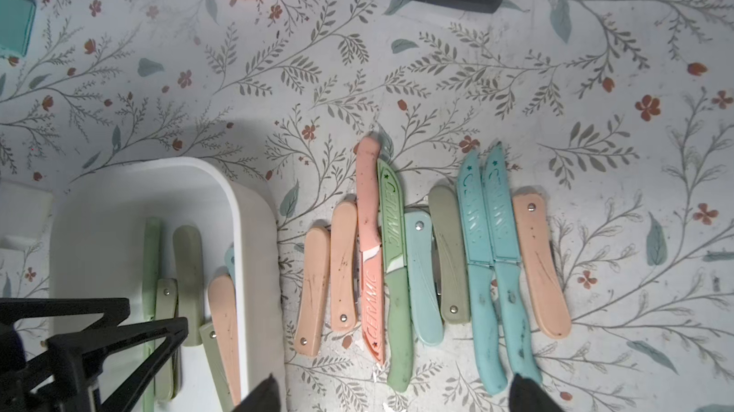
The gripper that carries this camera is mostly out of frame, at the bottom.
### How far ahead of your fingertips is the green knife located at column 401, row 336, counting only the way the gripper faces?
Something like 112 millimetres.

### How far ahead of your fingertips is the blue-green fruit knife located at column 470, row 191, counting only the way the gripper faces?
Something like 158 millimetres.

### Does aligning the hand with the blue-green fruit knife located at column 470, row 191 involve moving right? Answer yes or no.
yes

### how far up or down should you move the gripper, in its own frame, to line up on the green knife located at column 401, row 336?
Shift 90 millimetres down.

